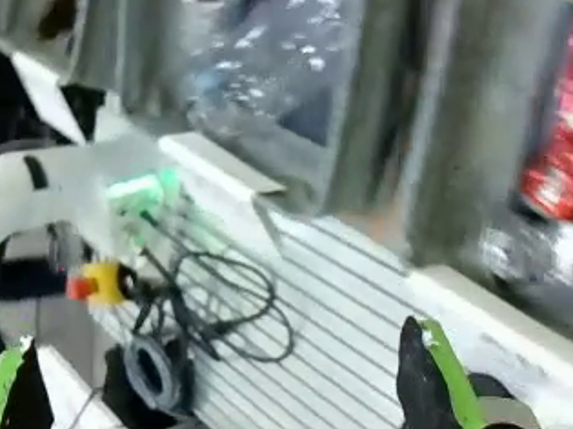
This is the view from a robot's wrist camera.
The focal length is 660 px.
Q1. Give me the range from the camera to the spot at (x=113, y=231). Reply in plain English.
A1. It's roughly 98.4cm from the lens.

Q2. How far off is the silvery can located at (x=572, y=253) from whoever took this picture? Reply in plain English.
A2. Estimated at 40.6cm.

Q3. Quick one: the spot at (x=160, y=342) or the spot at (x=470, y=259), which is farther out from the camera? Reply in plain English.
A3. My answer is the spot at (x=160, y=342).

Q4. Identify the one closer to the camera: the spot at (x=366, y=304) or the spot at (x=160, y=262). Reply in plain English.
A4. The spot at (x=366, y=304), it seems.

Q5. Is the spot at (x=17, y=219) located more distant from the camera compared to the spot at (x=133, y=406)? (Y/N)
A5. N

